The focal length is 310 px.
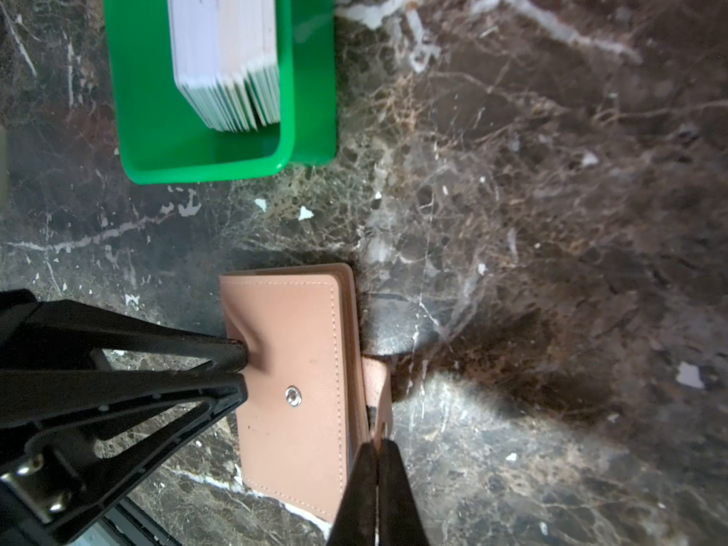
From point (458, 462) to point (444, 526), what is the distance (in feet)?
0.104

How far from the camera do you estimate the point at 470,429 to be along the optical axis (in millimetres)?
121

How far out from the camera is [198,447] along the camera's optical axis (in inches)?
8.40

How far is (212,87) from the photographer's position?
10.8 centimetres

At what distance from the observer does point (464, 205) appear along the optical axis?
0.113 meters

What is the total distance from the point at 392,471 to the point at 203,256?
0.527 ft

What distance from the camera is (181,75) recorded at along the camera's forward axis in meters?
0.112

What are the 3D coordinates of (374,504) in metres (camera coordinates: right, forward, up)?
(0.002, 0.066, -0.048)

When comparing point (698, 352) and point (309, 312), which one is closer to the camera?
point (698, 352)

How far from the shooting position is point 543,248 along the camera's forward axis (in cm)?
10.2

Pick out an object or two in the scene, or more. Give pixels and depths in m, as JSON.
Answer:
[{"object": "credit cards", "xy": [229, 62], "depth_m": 0.101}, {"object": "green tray", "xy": [310, 94], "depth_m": 0.112}]

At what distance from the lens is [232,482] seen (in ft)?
0.656

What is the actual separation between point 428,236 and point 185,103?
0.132 meters

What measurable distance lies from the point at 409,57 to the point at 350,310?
9.5 cm

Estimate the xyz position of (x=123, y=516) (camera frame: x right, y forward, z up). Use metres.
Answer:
(-0.223, 0.283, -0.210)

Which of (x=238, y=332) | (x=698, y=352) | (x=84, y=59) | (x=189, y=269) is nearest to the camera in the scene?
(x=698, y=352)

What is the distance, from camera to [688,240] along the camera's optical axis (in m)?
0.085

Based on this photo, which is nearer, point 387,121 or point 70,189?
point 387,121
